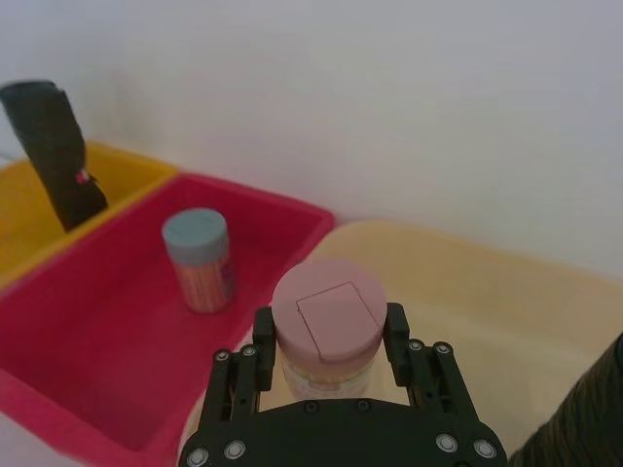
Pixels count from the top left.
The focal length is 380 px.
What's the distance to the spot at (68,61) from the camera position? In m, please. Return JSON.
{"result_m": 0.418}

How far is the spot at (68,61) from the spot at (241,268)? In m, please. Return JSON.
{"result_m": 0.301}

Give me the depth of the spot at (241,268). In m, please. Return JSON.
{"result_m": 0.380}

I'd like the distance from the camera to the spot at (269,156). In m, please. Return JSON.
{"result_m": 0.363}

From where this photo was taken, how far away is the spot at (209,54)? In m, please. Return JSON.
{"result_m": 0.327}

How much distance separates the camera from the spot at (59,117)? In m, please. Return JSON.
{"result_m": 0.316}

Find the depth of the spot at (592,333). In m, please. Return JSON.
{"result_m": 0.269}

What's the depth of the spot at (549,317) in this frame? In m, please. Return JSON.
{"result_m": 0.279}

